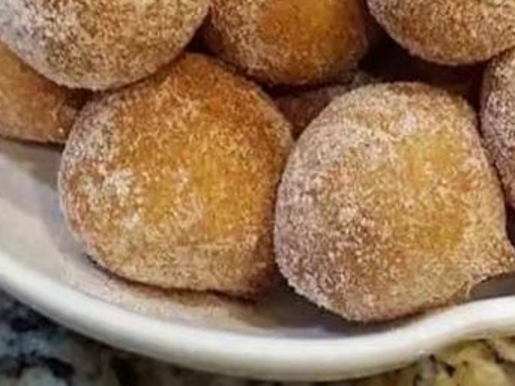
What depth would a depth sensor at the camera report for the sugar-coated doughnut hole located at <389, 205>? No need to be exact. That's 0.41 meters.
